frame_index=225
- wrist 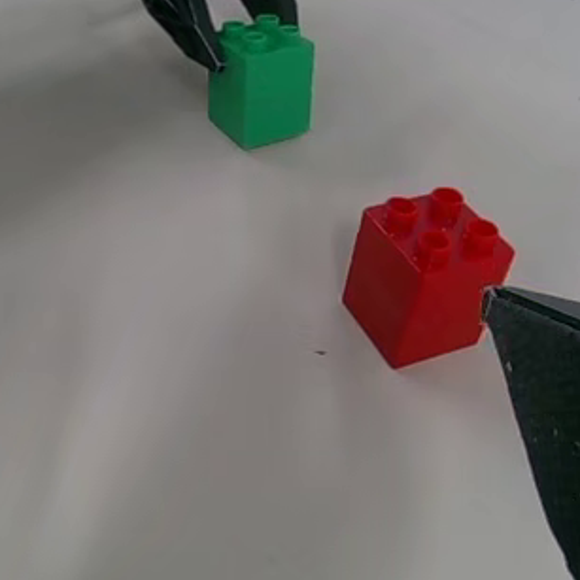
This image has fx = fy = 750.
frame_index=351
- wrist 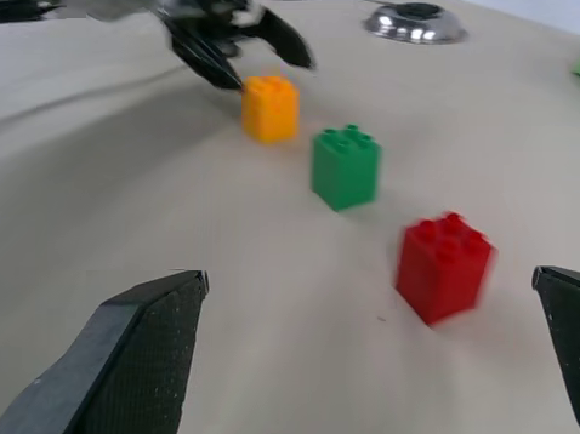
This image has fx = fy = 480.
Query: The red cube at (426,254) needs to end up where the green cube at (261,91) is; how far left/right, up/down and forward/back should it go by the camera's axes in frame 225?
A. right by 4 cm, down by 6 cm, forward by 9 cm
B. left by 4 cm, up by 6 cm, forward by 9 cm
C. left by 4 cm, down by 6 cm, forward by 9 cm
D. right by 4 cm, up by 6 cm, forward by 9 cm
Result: B.
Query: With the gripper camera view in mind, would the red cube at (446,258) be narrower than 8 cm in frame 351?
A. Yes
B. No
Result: A.
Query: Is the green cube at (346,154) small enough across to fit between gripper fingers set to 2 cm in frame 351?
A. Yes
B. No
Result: B.
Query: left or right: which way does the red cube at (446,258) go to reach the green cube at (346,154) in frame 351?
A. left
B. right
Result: A.
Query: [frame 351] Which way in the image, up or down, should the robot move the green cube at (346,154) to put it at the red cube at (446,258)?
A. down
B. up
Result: A.
